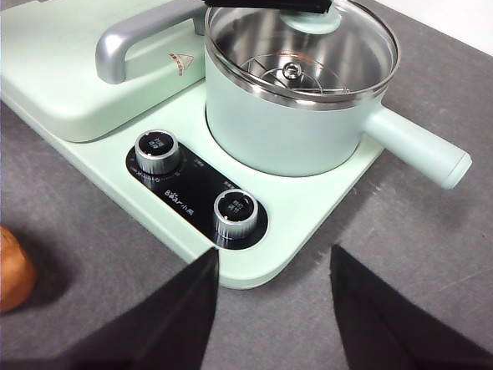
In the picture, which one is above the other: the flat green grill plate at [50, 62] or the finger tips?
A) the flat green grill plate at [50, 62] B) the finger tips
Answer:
A
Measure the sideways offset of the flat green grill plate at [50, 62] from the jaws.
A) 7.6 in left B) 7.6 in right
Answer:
A
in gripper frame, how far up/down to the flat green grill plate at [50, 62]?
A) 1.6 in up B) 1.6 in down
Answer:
A
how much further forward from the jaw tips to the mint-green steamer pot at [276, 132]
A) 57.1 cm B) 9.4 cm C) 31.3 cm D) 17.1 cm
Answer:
D
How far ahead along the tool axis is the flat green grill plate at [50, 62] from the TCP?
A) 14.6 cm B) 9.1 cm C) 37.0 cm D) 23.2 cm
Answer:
D
